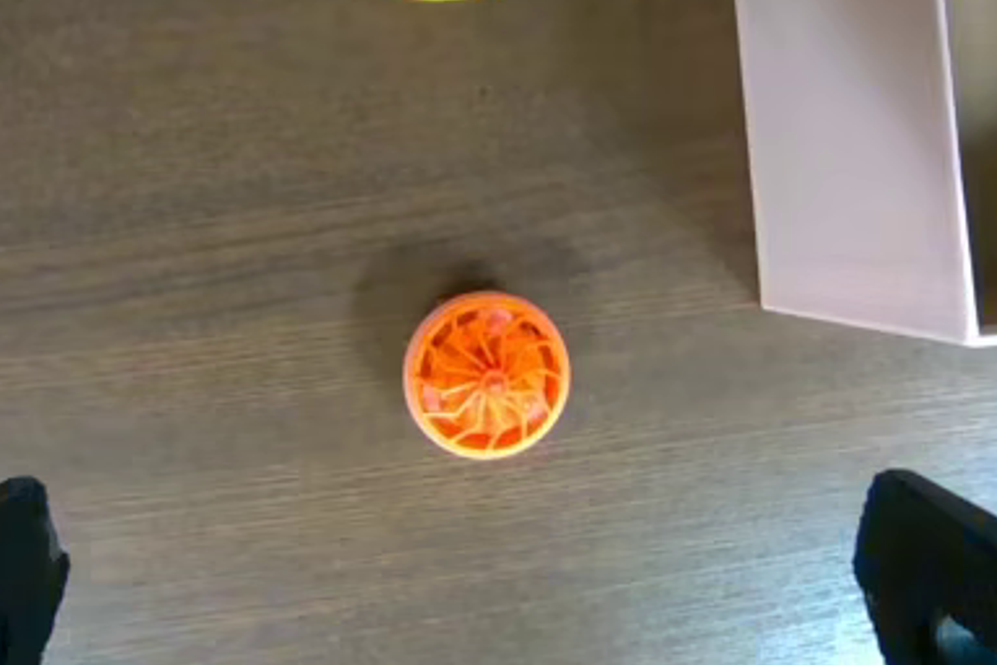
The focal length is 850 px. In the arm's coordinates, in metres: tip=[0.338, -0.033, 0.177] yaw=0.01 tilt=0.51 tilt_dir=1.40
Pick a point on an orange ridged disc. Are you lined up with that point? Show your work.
Orange ridged disc: pixel (484, 377)
Going straight down, the gripper lands at: (409, 357)
Error right in the image ≈ 0.023 m
Error up in the image ≈ -0.005 m
Image right, in the arm's axes = (cos(yaw), sin(yaw)) = (cos(0.01), sin(0.01)) = (1.000, 0.010)
Image up, in the arm's axes = (-sin(yaw), cos(yaw)) = (-0.010, 1.000)
Move = error right × image right + error up × image up = 0.023 × (1.000, 0.010) + (-0.005) × (-0.010, 1.000) = (0.023, -0.005) m
New position = tip + move = (0.338, -0.033) + (0.023, -0.005) = (0.361, -0.038) m
Distance to move = √(0.023² + (-0.005)²) = 0.024 m
Lined up (within 0.02 m)? 0.024 ≥ 0.02, so no
